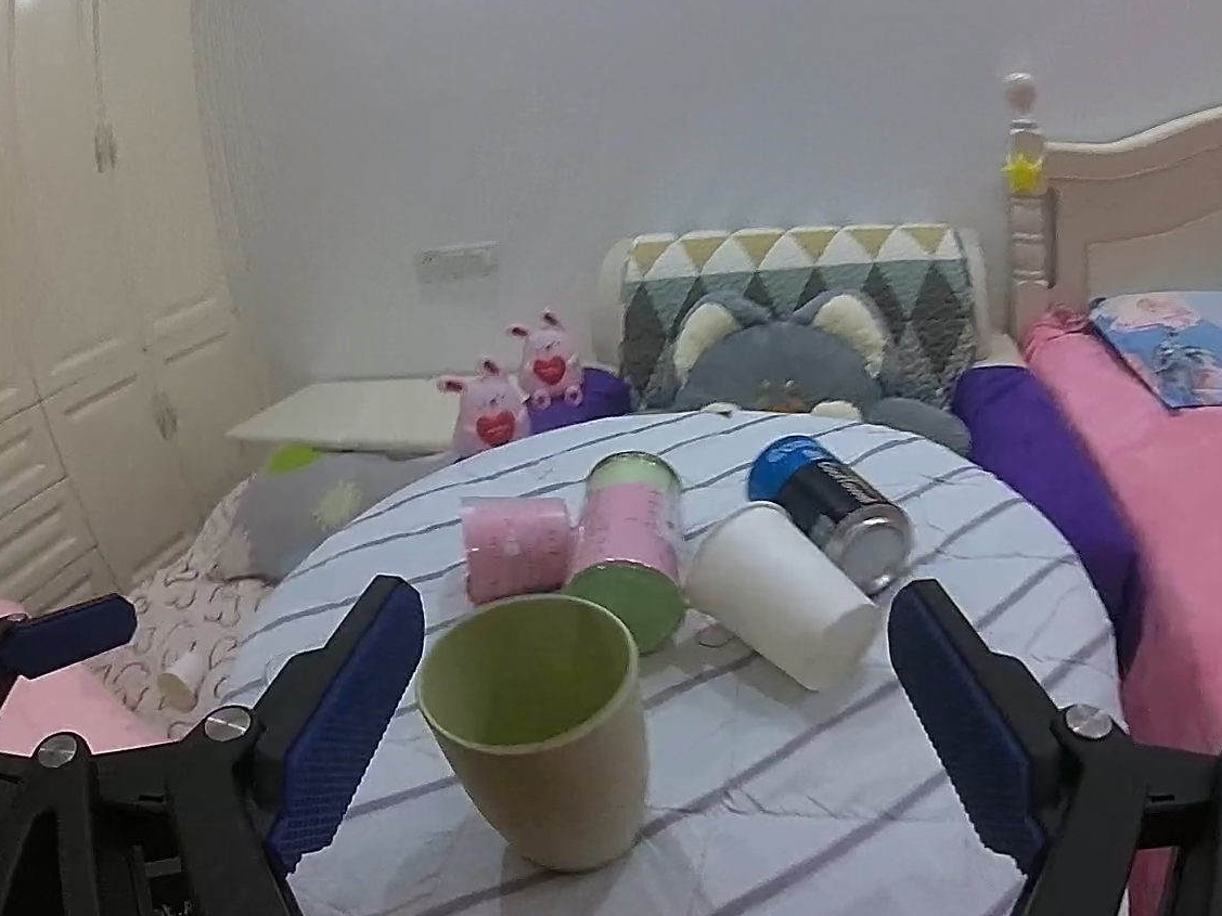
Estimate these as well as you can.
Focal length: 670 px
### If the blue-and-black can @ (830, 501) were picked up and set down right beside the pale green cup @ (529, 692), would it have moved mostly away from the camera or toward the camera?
toward the camera

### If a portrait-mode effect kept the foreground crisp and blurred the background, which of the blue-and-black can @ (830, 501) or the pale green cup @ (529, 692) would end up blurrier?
the blue-and-black can

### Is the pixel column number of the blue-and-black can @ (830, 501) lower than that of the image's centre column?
no

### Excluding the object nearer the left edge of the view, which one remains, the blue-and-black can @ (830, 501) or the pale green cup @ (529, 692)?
the blue-and-black can

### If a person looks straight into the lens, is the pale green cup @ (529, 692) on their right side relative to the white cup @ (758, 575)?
yes

